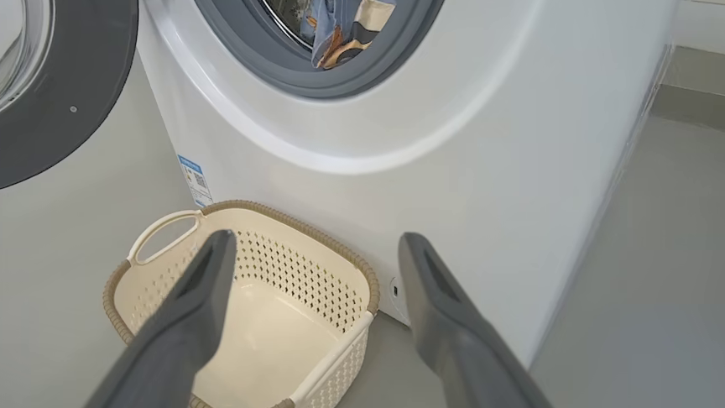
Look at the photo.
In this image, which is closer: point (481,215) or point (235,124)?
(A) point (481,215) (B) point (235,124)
A
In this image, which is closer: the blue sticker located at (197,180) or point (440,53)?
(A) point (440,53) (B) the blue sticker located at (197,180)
A
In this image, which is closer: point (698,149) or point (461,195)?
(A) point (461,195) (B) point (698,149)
A
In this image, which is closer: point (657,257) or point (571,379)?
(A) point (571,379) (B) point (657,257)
A
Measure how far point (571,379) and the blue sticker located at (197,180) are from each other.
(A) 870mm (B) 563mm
B
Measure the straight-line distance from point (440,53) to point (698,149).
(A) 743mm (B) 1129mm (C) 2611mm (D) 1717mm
A
